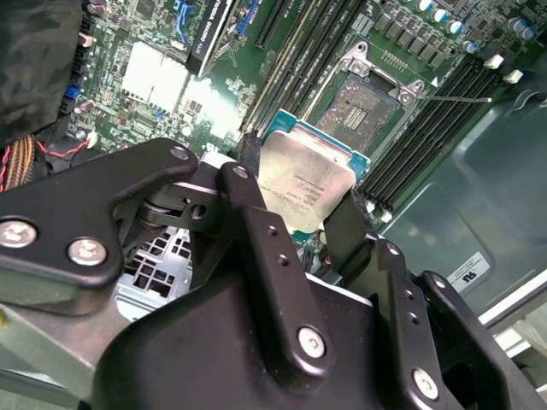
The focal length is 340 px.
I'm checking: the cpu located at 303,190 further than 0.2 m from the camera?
Nope
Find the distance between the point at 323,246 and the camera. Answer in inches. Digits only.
14.3
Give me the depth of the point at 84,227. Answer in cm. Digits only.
6.7
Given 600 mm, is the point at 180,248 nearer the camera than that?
Yep
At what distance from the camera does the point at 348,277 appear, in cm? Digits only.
13.0
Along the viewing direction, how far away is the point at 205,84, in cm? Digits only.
27.7
